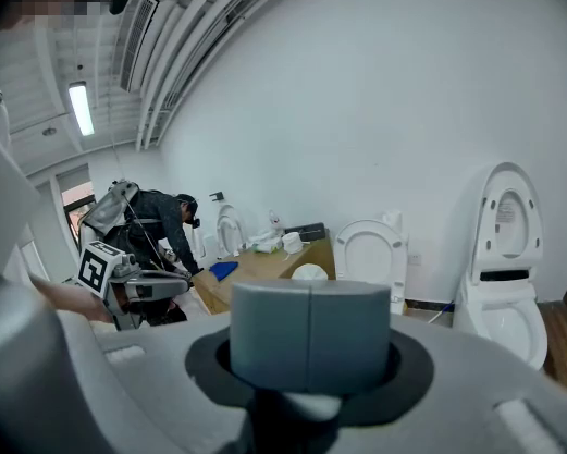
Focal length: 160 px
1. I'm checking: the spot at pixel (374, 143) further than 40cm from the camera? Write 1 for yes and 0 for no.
1
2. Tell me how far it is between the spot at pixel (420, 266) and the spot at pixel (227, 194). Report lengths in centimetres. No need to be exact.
~195cm
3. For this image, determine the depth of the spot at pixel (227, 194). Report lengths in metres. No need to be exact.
~1.87m
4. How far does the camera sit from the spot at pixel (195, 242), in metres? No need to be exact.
~2.18m
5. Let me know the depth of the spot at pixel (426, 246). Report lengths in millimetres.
~761mm
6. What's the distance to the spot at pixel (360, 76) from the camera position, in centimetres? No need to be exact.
~66cm
